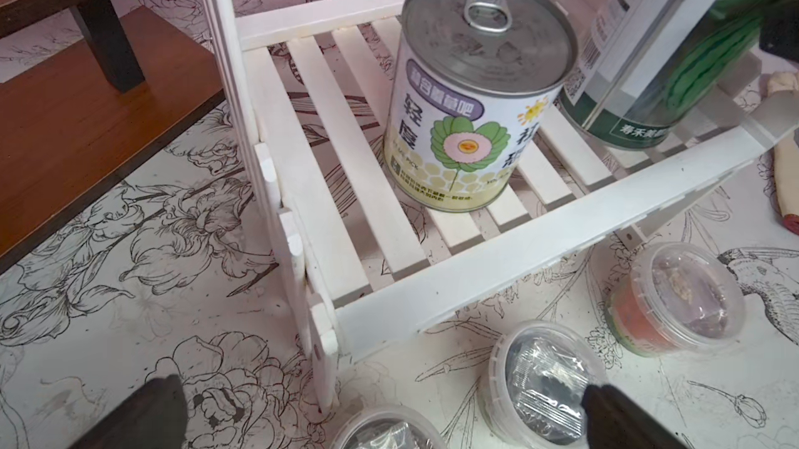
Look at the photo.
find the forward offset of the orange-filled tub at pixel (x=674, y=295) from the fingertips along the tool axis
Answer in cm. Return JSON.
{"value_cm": 15.3}
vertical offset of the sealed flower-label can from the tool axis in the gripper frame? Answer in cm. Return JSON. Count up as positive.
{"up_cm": 4.0}
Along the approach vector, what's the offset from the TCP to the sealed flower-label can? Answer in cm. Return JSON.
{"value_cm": 8.9}
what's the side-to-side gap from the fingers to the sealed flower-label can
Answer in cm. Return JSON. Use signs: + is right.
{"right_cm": 3.2}
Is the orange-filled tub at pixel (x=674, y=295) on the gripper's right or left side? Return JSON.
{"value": "right"}
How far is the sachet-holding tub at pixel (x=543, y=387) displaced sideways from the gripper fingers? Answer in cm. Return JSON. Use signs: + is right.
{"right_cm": 9.3}
